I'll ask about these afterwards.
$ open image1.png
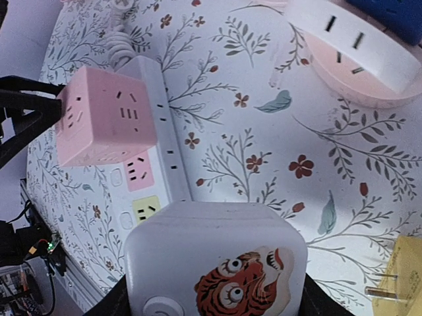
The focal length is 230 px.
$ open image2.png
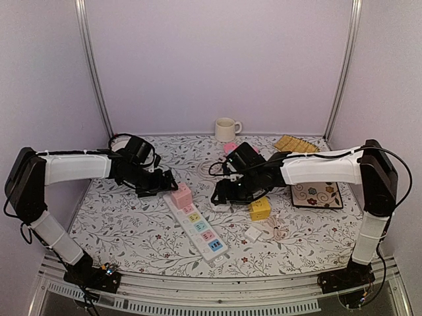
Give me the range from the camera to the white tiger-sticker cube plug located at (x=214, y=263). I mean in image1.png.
0.057 meters
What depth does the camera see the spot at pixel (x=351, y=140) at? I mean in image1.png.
0.133 meters
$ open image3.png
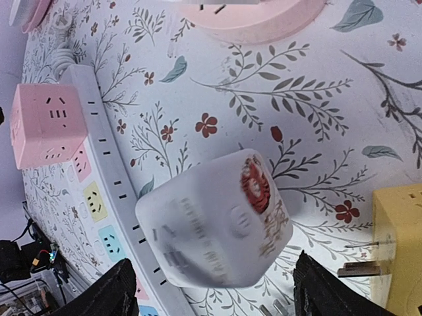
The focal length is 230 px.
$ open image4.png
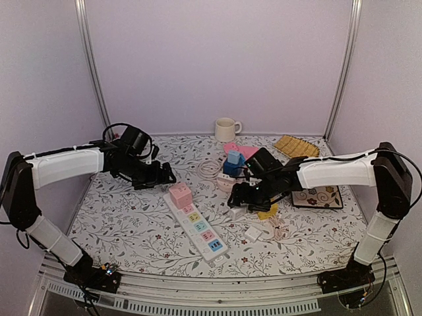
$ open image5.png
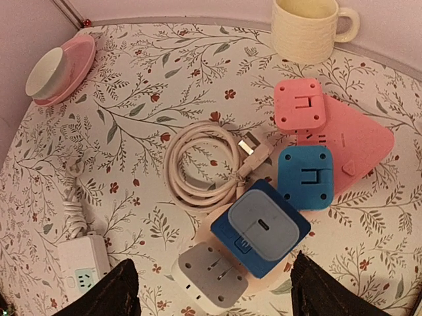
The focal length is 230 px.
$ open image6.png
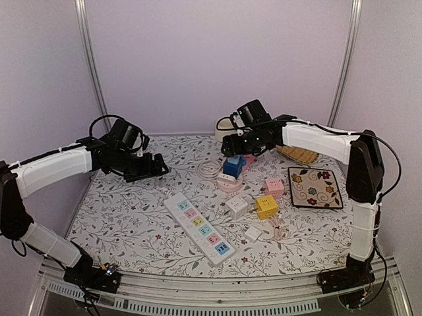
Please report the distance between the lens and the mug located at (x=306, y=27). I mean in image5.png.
0.230 meters
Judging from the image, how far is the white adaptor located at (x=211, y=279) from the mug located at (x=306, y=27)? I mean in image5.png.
0.297 meters
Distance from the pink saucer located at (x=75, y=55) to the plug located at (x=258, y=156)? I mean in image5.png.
0.464 meters
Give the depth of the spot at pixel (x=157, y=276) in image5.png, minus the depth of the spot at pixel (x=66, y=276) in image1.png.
-0.092 meters
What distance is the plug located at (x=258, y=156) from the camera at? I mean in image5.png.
0.239 meters
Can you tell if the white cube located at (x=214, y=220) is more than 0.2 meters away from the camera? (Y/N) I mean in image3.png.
N
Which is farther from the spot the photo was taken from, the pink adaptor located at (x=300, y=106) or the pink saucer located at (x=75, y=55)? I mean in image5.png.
the pink saucer
